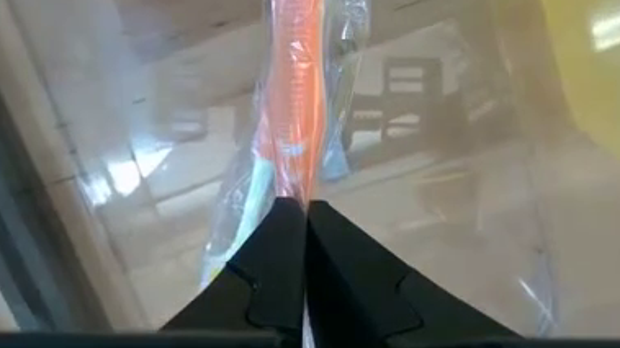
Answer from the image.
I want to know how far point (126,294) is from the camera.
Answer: Roughly 17.8 centimetres
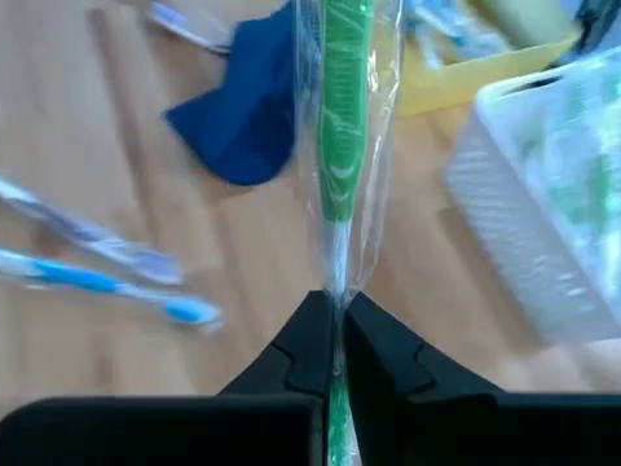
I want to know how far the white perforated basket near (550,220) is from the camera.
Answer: Roughly 26.7 centimetres
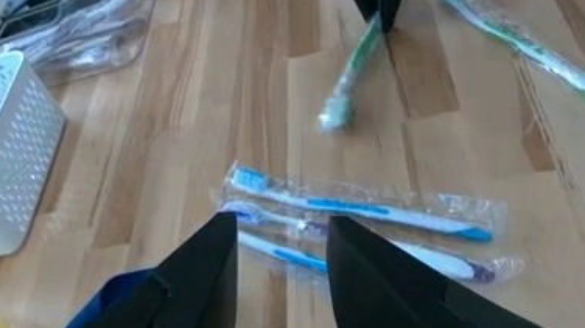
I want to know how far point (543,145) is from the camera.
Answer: Roughly 34.6 centimetres
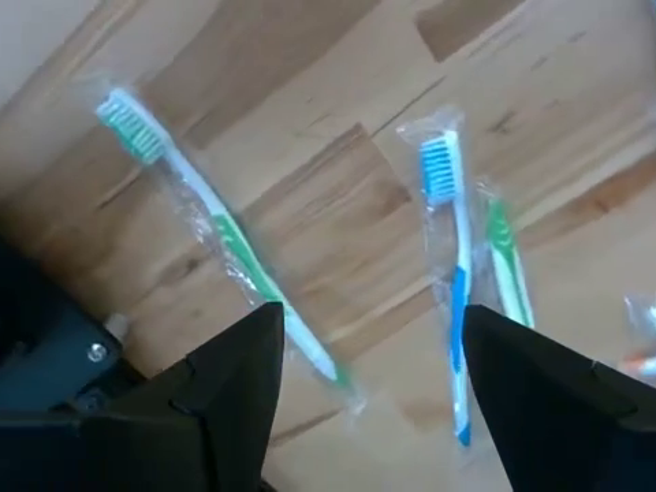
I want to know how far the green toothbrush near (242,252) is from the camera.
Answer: Roughly 21.4 centimetres
